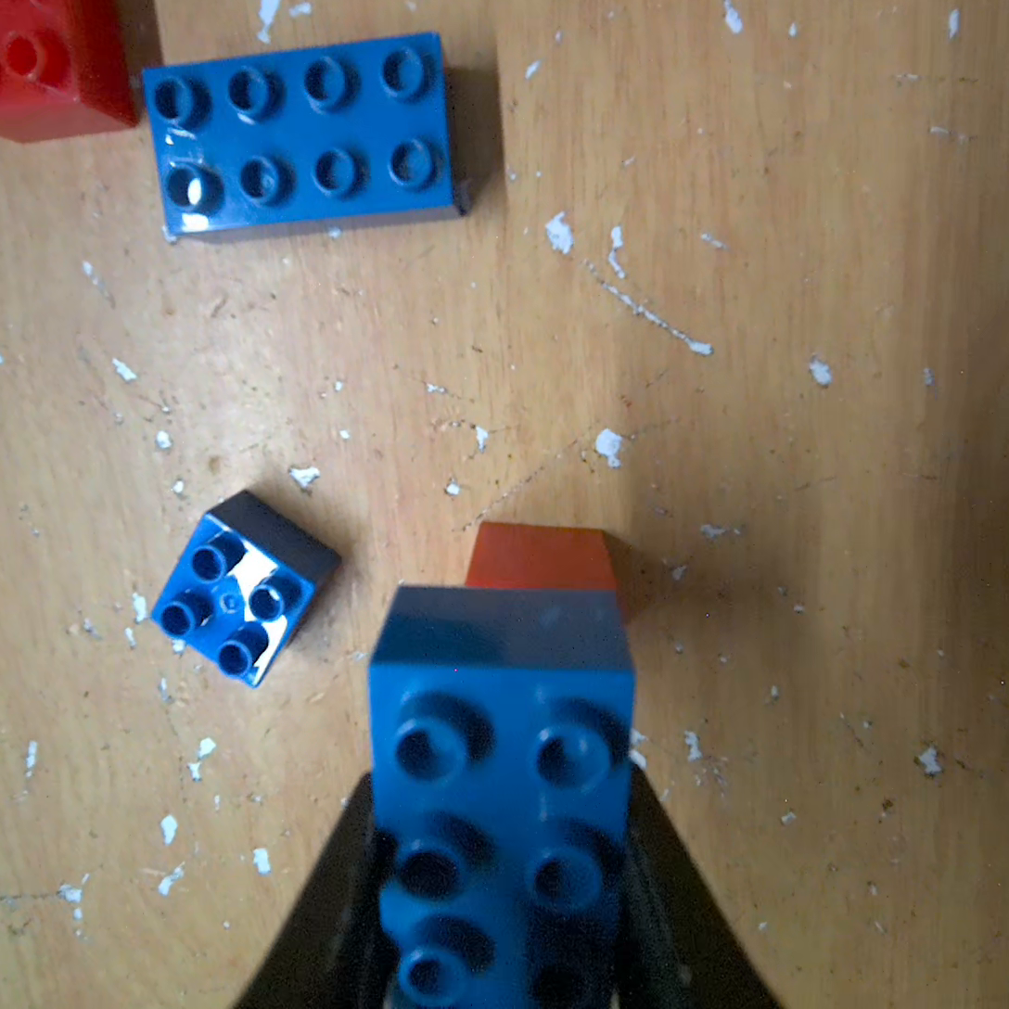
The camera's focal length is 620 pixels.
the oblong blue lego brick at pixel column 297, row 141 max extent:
64 millimetres
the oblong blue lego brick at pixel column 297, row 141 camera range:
131 millimetres
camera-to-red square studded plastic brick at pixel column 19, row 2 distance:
132 millimetres
